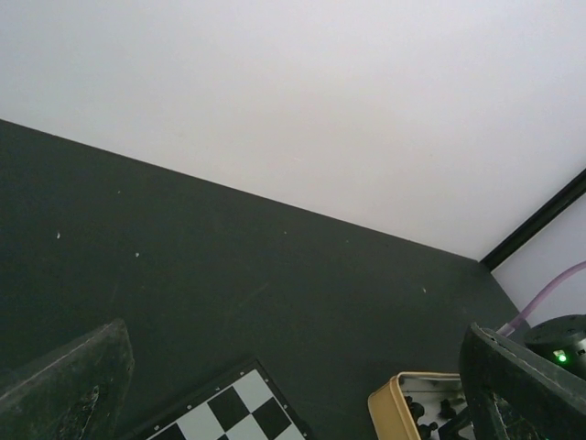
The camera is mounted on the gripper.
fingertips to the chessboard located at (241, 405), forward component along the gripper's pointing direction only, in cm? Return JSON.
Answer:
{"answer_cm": 15.9}
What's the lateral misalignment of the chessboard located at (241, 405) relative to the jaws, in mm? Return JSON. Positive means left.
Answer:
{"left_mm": 53}
